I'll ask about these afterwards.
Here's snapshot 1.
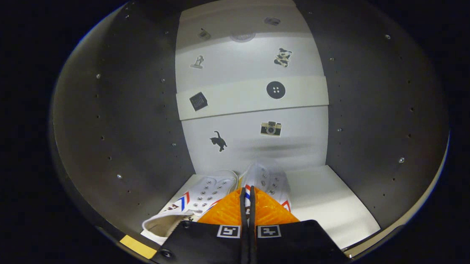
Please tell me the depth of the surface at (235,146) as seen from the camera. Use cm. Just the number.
31.6
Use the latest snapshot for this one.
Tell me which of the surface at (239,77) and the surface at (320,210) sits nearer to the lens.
surface at (320,210)
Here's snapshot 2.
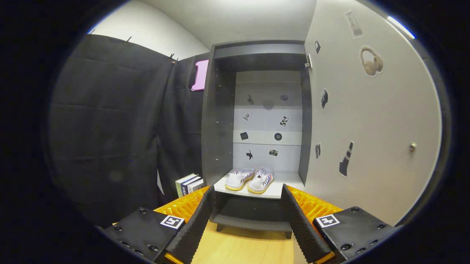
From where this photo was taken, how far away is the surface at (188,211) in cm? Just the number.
9.5
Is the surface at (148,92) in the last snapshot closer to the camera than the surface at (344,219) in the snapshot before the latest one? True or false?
False.
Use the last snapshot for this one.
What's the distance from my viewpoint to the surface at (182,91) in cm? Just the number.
107.6
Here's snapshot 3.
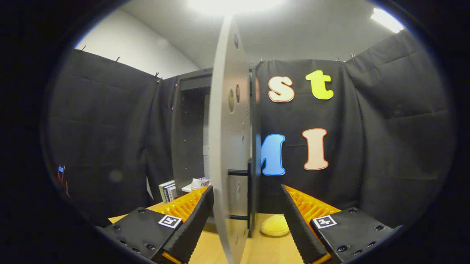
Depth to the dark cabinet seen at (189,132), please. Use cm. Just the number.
72.9
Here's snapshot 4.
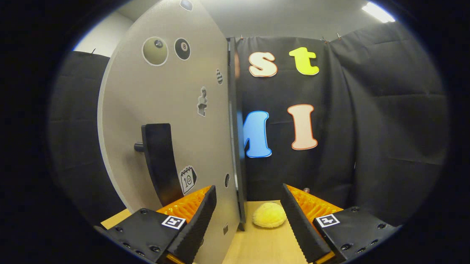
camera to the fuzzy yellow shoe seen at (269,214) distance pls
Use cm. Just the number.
44.9
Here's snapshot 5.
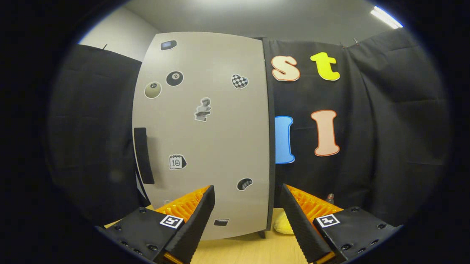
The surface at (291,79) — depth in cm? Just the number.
75.8
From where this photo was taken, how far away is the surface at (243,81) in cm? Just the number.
34.0
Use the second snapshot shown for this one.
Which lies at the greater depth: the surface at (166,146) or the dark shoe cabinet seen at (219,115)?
surface at (166,146)
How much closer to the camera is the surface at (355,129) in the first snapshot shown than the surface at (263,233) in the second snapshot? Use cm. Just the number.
32.9
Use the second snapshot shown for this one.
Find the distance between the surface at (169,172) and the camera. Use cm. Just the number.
105.1
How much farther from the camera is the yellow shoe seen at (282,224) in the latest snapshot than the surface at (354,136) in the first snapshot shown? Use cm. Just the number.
23.5
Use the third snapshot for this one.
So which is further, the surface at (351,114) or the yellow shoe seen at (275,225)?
surface at (351,114)
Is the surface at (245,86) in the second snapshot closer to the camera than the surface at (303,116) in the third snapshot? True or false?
True.
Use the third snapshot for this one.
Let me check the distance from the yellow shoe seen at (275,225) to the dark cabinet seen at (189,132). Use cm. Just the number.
69.0
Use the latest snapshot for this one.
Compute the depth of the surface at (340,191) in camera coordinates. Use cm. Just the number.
62.2
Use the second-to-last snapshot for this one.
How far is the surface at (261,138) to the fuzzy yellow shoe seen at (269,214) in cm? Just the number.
47.9
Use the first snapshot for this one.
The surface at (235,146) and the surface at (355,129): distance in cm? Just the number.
25.2
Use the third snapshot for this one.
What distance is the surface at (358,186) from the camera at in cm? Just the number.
59.8
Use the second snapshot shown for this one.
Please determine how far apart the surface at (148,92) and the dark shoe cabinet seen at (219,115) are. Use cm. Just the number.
85.5
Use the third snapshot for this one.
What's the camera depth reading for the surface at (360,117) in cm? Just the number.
67.4
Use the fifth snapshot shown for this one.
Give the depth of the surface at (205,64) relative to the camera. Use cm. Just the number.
30.3
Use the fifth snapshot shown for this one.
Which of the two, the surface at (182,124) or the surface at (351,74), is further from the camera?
surface at (351,74)
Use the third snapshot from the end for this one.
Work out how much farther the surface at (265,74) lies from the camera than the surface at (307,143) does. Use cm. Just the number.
18.5
